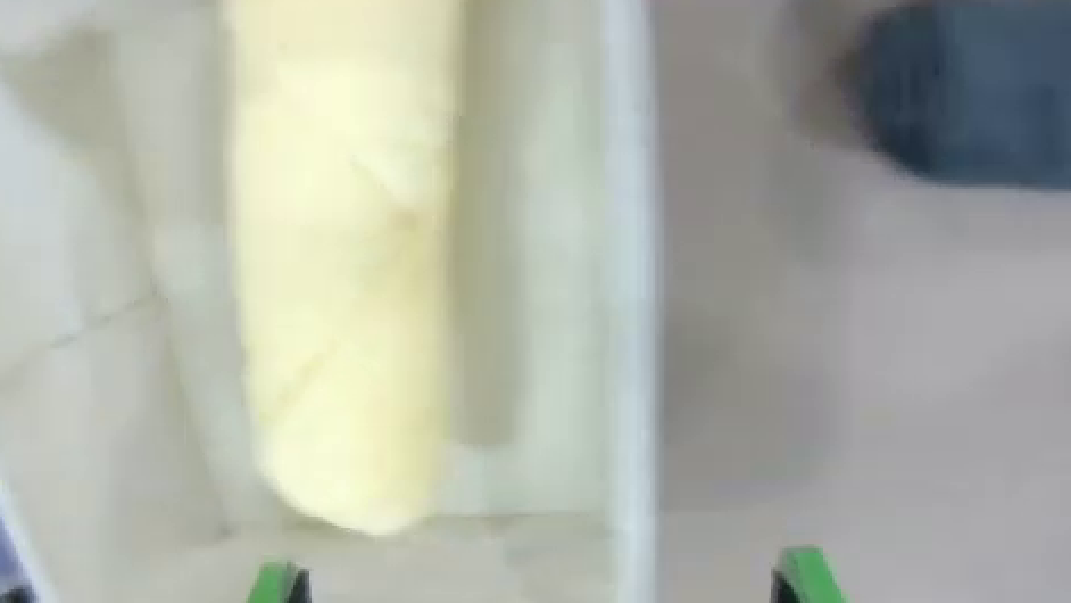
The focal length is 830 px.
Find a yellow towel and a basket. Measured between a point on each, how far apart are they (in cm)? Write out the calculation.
Yellow towel: pixel (353, 224), depth ≈ 26.6 cm
Basket: pixel (628, 360), depth ≈ 21.9 cm
Offset in the image plane ≈ 9.5 cm
Depth offset = 26.6 - 21.9 = 4.7 cm
Distance = √(offset in the image plane² + depth offset²) = √(9.5² + 4.7²) = 10.6 cm
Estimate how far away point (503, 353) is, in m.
0.36
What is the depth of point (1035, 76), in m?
0.23
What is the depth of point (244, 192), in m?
0.27
